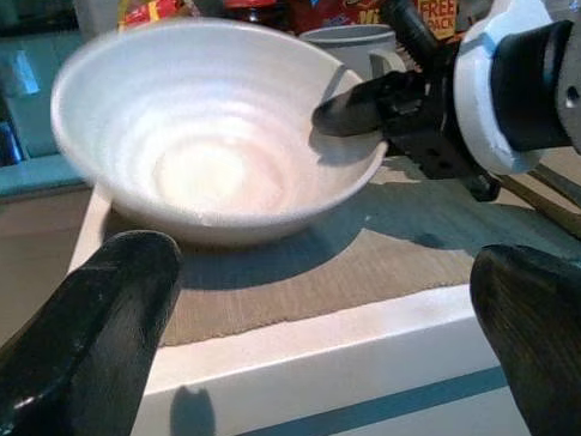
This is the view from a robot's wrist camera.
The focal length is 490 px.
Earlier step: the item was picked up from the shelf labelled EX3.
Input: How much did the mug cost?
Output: Can't tell from the photo.
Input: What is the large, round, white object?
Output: It is a bowl.
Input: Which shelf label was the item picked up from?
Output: It was picked up from the shelf labelled EX3.
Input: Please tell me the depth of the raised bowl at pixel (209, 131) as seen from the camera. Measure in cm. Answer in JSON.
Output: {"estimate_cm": 30.0}
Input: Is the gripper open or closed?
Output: Open
